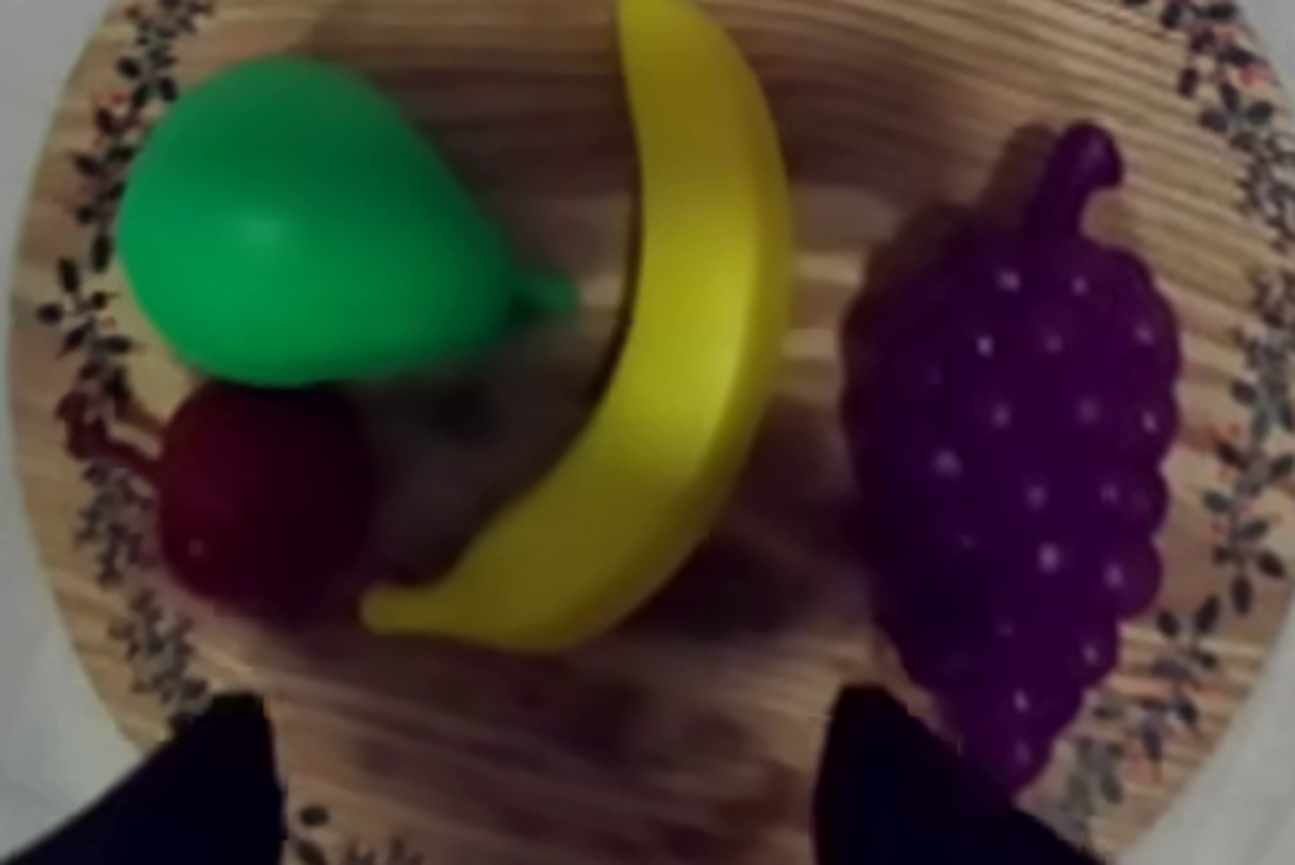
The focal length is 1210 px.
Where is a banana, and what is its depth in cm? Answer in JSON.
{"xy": [587, 544], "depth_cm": 23.2}
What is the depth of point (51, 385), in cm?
26.1
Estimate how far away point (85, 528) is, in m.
0.264
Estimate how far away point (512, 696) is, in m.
0.266
